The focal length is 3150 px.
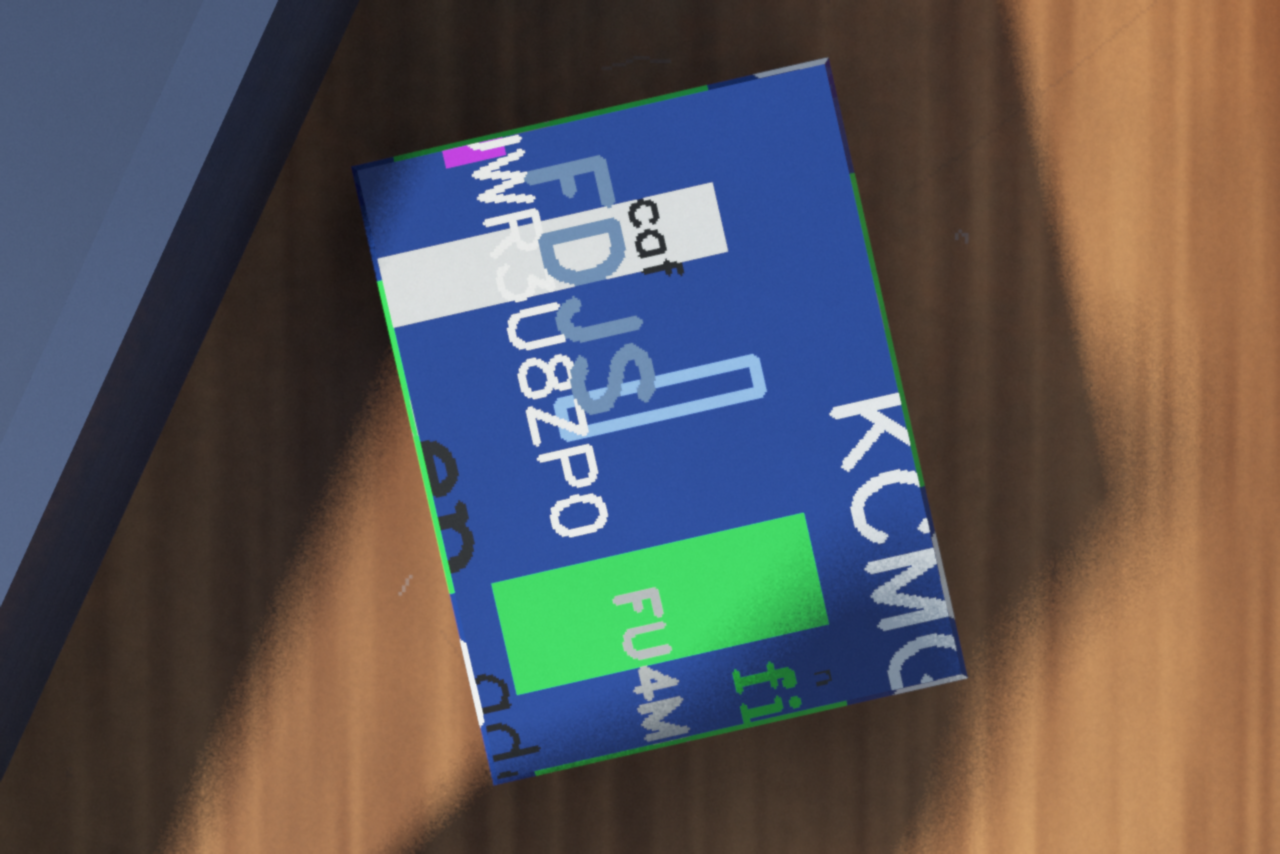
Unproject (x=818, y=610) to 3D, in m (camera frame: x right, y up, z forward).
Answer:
(0.025, -0.026, 0.440)

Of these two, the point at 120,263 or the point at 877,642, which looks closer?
the point at 120,263

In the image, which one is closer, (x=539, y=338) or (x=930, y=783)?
(x=539, y=338)

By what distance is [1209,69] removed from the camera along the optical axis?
46.4cm

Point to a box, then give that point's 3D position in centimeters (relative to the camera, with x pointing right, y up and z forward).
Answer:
[660, 421], at (0.3, 0.1, 43.9)

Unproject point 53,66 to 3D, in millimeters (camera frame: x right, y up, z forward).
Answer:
(-86, 53, 461)

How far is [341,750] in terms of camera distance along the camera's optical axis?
46.8 centimetres

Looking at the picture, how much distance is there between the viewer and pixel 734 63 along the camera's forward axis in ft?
1.52

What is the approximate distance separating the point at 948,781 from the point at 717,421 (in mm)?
70

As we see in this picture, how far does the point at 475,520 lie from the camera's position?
44.0cm

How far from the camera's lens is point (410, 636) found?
46.8 cm

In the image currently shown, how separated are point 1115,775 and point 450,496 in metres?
0.11

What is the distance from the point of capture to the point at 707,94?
0.44 m

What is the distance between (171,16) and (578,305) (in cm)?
7.7

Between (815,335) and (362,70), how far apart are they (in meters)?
0.08

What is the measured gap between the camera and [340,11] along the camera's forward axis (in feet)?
1.47

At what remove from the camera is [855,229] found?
438 millimetres
